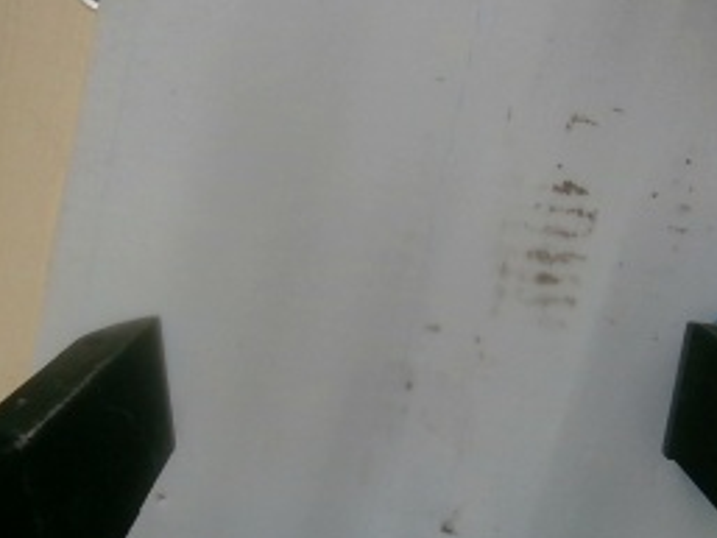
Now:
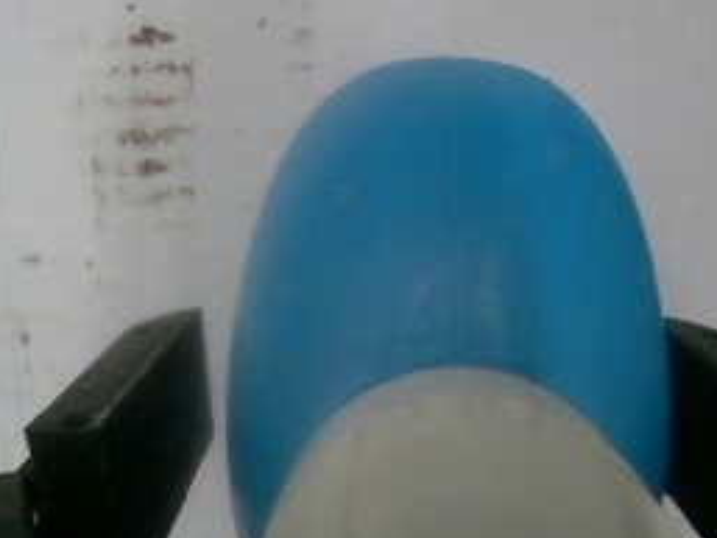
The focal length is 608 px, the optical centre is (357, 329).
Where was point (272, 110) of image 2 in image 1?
[649, 255]
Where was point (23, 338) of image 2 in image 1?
[408, 385]
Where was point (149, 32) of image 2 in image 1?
[568, 185]
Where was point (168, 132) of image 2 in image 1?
[566, 256]
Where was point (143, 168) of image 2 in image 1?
[540, 278]
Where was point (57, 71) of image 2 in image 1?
[492, 199]
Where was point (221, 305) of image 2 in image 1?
[572, 388]
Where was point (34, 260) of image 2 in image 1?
[435, 329]
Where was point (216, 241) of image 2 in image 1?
[583, 341]
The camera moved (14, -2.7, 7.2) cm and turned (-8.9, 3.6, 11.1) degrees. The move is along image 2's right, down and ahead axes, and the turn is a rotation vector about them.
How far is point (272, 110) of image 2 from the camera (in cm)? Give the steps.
Match in image 1: (649, 255)
Lens distortion: small
Without the rotation = (649, 255) rotated by (8.9, -3.6, -11.1) degrees = (585, 108)
Parallax in x = 585 - 272 = 313 px
Pixels from centre = 585 - 357 = 228 px
Depth = (focal length · move right - pixels from centre · move ahead) / parallax = (608 · 14 - 228 · 7.2) / 313 = (8512 - 1641.6) / 313 = 6870.4 / 313 = 22.0 cm
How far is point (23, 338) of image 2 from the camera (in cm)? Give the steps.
Match in image 1: (408, 385)
Lens distortion: small
Without the rotation = (408, 385) rotated by (8.9, -3.6, -11.1) degrees = (370, 284)
Parallax in x = 370 - 23 = 347 px
Pixels from centre = 370 - 357 = 13 px
Depth = (focal length · move right - pixels from centre · move ahead) / parallax = (608 · 14 - 13 · 7.2) / 347 = (8512 - 93.6) / 347 = 8418.4 / 347 = 24.3 cm
